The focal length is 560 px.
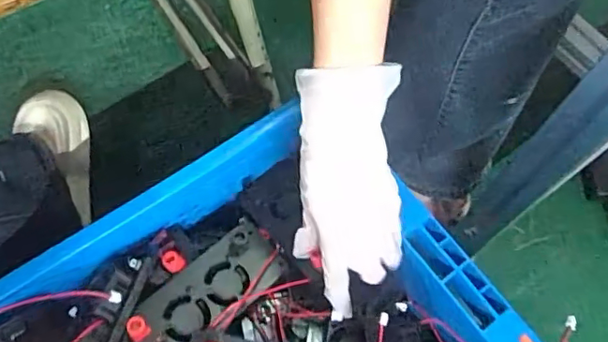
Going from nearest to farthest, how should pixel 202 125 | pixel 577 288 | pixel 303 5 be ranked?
pixel 577 288, pixel 202 125, pixel 303 5

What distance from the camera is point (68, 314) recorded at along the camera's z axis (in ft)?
1.520

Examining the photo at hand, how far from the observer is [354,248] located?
410mm

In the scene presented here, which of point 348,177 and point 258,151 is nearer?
point 348,177

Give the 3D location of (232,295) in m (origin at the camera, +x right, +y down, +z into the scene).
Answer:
(-0.058, 0.101, 0.454)

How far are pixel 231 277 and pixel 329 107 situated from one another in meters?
0.181

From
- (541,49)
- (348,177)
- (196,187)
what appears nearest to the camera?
(348,177)

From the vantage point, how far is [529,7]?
37.4 centimetres

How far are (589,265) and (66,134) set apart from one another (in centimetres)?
70.4

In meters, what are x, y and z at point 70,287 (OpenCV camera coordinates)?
(-0.192, 0.095, 0.458)

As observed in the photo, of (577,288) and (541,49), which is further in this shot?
(577,288)

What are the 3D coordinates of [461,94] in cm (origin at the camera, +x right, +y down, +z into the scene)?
(14.6, -7.1, 52.1)

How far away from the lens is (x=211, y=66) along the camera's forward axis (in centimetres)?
77.3

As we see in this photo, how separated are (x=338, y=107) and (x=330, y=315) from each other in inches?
6.95

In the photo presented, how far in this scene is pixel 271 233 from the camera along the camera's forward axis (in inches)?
19.42

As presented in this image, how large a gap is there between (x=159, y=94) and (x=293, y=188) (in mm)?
438

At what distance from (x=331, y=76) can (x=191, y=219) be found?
0.774ft

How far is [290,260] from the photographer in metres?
0.476

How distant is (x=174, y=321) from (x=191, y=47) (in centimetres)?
45.6

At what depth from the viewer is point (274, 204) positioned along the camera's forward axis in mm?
501

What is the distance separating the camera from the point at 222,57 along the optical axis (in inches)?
30.04

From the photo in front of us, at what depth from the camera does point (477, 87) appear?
0.506 m
